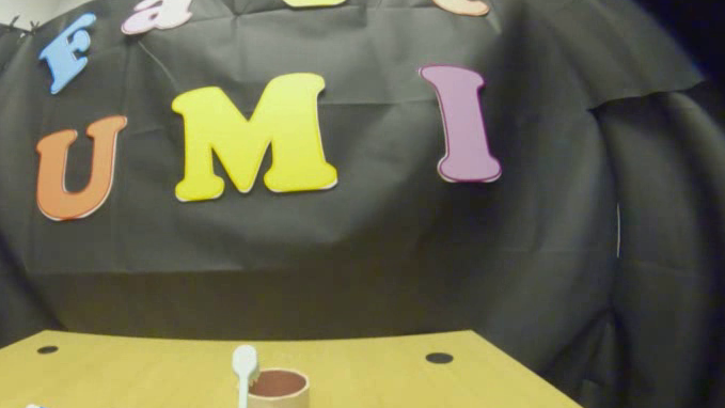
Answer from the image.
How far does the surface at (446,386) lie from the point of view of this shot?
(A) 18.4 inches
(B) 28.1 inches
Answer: A
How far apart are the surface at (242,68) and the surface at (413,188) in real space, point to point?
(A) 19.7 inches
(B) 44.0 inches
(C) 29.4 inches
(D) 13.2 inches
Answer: A
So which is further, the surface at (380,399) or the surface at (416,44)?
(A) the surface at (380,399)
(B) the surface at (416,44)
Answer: B
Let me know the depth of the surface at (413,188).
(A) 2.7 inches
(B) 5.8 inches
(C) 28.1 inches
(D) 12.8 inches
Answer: C
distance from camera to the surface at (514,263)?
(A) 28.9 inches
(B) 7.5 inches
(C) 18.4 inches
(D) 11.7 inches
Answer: A
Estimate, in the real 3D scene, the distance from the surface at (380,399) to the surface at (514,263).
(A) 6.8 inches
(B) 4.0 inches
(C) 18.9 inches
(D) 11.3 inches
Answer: C
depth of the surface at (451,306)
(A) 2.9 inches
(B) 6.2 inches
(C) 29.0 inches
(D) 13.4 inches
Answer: C
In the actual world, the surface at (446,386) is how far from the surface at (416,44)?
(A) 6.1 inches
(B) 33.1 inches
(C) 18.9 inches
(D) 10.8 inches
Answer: B
